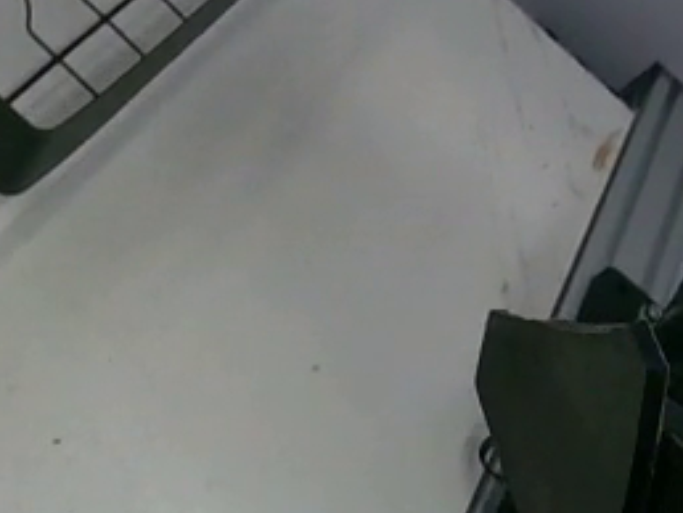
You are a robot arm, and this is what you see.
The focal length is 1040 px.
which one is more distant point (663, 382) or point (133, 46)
point (133, 46)

